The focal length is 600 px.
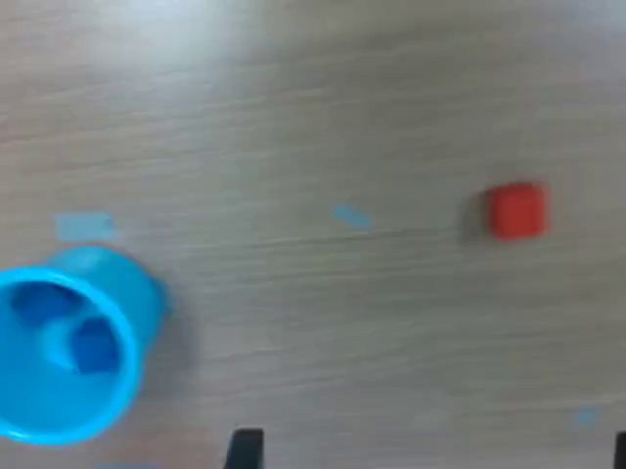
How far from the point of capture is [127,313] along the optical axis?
313 mm

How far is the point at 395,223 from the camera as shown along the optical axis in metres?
0.362

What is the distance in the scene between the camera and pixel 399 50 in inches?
13.14

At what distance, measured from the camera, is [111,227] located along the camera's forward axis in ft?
1.191

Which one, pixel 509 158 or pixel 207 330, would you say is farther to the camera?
pixel 207 330

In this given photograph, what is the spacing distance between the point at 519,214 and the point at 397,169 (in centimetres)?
7.3

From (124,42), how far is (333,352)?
8.77 inches

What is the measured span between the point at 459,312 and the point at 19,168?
0.279m

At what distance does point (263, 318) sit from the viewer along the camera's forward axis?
1.245ft

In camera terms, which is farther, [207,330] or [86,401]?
[207,330]

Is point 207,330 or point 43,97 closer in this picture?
point 43,97

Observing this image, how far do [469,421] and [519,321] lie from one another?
7.7 centimetres

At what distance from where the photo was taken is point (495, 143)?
0.348 metres

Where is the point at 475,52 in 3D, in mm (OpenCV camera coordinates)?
(91, -102, 334)

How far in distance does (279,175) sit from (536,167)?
151 mm

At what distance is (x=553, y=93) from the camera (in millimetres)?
340

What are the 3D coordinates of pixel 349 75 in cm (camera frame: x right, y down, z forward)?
(2.1, -9.1, 33.8)

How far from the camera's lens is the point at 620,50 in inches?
13.14

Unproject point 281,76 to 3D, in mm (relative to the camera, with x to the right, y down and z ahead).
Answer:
(-17, -90, 338)

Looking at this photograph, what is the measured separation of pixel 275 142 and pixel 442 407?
0.206 metres

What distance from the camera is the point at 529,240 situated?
0.364 meters
